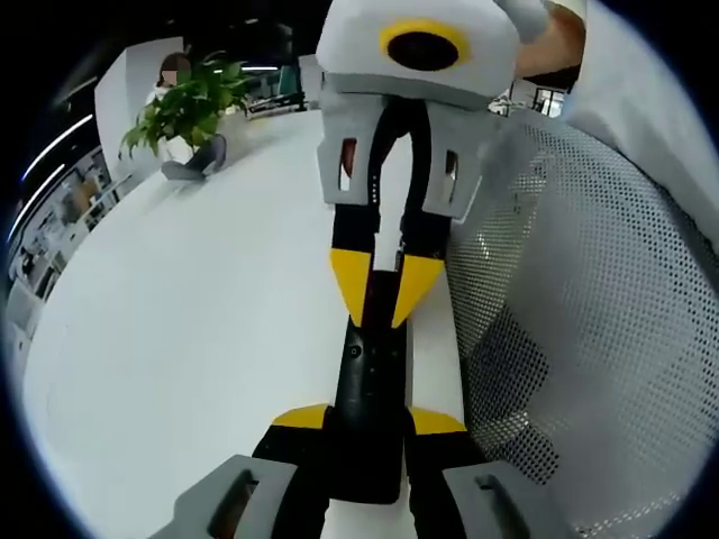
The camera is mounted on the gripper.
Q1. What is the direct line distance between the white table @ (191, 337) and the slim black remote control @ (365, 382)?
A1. 14.8 cm.

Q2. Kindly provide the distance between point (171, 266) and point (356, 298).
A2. 24.7 cm.

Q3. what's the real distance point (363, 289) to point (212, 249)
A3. 20.5 cm.

